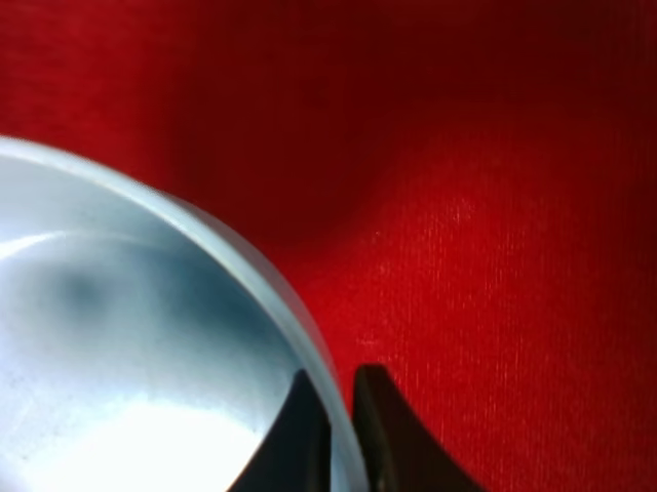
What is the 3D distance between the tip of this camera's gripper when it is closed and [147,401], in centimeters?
4.9

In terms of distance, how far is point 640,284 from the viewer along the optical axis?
26.0cm

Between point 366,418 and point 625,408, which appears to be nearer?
point 366,418

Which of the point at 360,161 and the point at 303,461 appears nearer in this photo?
the point at 303,461

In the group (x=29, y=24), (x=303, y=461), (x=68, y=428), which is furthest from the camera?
(x=29, y=24)

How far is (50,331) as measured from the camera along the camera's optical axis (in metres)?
0.14

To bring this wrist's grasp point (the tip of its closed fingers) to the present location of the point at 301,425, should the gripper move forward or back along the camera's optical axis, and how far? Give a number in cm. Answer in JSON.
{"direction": "back", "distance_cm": 2.9}

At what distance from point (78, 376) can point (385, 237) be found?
5.68 inches

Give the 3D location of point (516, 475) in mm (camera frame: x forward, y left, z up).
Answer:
(263, -77, -95)

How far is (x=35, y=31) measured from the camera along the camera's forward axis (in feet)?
0.82

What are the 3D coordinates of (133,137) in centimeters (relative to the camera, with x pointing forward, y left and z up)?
(25.3, 8.1, 4.5)

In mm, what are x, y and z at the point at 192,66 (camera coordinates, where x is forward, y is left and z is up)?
(252, 57, 74)

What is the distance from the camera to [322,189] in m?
0.26

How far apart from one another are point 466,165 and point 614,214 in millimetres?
64

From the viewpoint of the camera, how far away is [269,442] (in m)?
0.09

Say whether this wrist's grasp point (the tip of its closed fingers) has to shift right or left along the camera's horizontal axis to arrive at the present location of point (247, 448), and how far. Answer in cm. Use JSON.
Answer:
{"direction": "left", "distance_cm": 2.3}

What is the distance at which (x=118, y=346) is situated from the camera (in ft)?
0.46

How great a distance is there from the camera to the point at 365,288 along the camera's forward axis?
25.8cm

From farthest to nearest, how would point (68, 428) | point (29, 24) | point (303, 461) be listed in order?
point (29, 24) > point (68, 428) > point (303, 461)

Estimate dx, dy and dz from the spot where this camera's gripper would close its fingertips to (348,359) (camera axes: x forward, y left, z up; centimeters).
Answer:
(13.6, -0.3, -1.6)

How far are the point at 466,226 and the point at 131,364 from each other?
0.16 meters

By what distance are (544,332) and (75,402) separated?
188 mm

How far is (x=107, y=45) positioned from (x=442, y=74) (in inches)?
5.31

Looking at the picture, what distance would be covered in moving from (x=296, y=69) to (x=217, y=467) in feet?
0.54

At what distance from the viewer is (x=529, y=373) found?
0.855 ft

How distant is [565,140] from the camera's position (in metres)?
0.26
